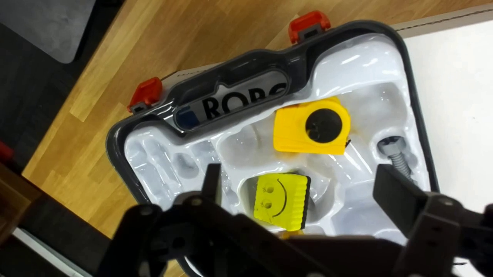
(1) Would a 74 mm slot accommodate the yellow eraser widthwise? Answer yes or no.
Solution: Yes
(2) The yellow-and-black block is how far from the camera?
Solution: 238 mm
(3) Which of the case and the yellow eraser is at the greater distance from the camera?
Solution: The yellow eraser
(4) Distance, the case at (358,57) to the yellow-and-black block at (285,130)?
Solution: 78 mm
